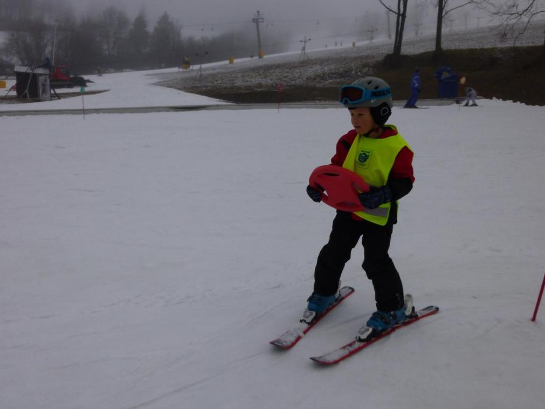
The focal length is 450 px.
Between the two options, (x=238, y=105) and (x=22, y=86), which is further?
(x=22, y=86)

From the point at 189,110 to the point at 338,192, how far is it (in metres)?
18.0

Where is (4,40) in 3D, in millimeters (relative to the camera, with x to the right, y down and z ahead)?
(-44163, -27071, 76303)

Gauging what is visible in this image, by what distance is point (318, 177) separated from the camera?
3313 millimetres

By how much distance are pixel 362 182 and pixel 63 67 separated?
4411cm

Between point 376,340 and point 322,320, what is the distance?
1.78 feet

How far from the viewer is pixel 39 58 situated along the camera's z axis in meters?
66.2

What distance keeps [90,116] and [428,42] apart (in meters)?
43.9

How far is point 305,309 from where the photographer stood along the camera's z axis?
3843mm

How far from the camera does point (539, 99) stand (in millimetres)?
21428

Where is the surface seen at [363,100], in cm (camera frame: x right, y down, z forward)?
(66, -74, 324)

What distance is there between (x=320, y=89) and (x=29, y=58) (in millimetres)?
53431

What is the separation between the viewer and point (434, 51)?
33.7 metres

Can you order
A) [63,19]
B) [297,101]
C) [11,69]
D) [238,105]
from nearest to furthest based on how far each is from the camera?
[238,105] → [297,101] → [11,69] → [63,19]

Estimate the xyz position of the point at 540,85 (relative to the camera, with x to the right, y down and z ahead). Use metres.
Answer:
(14.09, -6.22, 23.40)

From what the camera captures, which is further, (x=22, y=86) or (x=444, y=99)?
(x=22, y=86)

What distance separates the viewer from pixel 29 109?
20145mm

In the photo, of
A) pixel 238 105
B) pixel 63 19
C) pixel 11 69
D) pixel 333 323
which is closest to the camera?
pixel 333 323

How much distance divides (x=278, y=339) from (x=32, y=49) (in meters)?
77.5

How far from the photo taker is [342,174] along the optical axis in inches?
125

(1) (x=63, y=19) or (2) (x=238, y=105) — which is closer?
(2) (x=238, y=105)

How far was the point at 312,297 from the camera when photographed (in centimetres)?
385

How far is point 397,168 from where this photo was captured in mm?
3258
